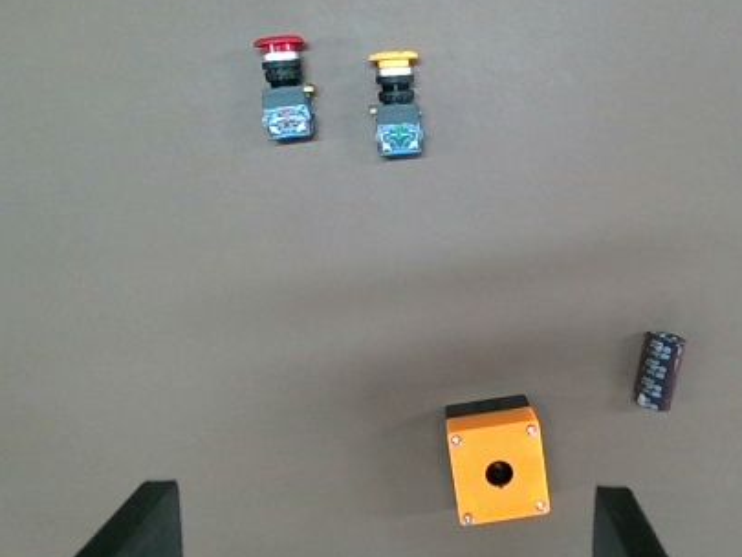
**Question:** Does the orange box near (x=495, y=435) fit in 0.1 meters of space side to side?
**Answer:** Yes.

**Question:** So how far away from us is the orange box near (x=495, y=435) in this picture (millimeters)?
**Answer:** 552 millimeters.

